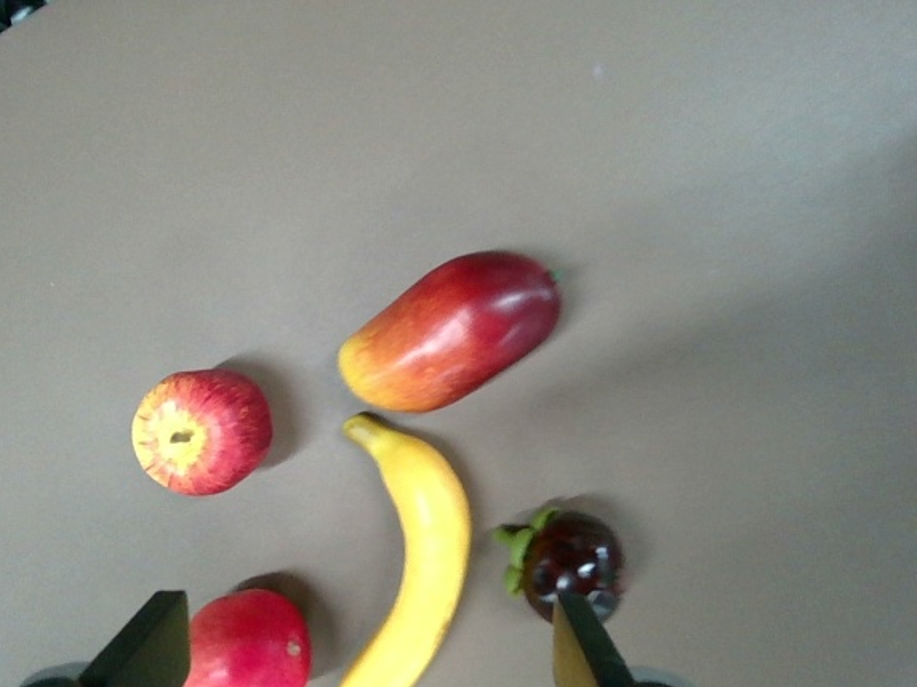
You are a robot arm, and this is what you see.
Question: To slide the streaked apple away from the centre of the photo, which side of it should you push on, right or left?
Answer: right

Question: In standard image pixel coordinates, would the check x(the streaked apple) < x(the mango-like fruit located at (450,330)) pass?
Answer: yes

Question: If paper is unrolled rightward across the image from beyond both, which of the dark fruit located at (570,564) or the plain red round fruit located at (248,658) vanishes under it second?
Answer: the dark fruit

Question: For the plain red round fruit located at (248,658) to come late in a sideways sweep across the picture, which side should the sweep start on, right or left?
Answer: right

